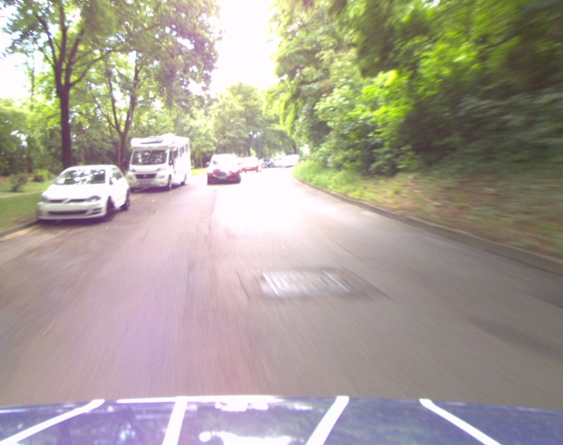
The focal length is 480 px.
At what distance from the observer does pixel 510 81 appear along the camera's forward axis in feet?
40.0

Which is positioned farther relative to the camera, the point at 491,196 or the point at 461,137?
the point at 461,137

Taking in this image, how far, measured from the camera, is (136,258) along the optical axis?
7.82 m

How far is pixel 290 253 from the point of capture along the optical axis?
8591mm

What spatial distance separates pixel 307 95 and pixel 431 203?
20326mm

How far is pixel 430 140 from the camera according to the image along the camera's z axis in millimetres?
14076

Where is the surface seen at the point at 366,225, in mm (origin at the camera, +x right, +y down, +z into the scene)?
(1779, 26, 11462)

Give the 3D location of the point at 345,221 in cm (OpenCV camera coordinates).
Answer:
(143, -9, 1228)

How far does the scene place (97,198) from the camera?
11.2 metres

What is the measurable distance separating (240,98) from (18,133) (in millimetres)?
37101

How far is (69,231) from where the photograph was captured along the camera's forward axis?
10903 mm

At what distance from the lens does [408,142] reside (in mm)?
15413

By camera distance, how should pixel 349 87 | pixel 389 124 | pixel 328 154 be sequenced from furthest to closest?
pixel 328 154 > pixel 349 87 > pixel 389 124

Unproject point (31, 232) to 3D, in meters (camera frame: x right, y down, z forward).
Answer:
(-6.06, 0.31, 10.68)

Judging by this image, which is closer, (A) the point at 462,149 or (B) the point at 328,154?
(A) the point at 462,149

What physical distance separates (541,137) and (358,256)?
4725mm

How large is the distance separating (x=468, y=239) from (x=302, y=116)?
22842 millimetres

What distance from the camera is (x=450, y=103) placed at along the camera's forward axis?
12.7 meters

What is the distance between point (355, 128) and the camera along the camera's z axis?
17263mm

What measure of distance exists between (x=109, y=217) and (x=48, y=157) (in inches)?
1092

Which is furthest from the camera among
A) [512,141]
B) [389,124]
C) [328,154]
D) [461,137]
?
[328,154]

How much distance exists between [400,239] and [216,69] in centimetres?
1325

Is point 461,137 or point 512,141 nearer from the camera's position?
point 512,141
